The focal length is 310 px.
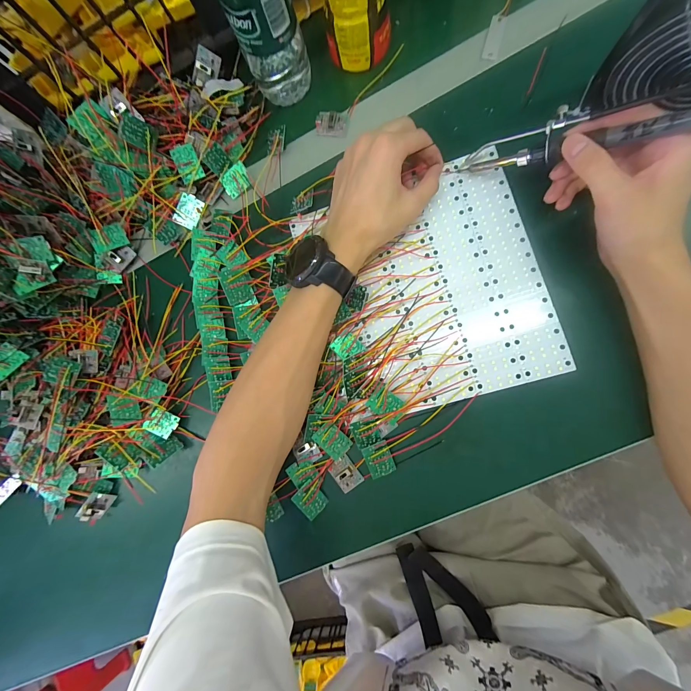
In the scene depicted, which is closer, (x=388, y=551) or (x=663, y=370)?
(x=663, y=370)

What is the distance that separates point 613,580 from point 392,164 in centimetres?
61.3

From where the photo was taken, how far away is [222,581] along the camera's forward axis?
0.716ft

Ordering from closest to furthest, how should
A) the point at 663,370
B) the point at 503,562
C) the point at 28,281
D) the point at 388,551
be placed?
1. the point at 663,370
2. the point at 28,281
3. the point at 503,562
4. the point at 388,551

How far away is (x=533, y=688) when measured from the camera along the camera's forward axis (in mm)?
261

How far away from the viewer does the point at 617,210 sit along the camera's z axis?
24.1cm

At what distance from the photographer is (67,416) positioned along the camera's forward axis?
1.079ft

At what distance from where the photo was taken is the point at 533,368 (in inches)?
11.74

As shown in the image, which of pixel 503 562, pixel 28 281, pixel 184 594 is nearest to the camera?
pixel 184 594

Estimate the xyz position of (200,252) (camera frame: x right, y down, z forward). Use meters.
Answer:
(-0.164, -0.105, 0.349)

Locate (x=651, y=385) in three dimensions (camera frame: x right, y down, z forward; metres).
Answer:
(0.267, 0.035, 0.270)

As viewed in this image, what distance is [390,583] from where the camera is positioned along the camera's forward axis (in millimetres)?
416

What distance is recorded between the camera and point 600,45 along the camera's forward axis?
11.93 inches

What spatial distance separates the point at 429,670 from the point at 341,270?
370mm

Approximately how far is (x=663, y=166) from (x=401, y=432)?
11.66 inches

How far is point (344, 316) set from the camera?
1.021ft

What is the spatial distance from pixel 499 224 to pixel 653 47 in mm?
149

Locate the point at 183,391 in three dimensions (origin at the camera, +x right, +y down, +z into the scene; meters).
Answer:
(-0.188, 0.053, 0.357)

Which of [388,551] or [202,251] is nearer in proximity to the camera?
[202,251]

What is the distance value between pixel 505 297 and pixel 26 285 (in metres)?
0.493

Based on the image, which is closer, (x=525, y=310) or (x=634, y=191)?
(x=634, y=191)

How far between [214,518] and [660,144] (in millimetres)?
445

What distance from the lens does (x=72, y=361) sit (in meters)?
0.338
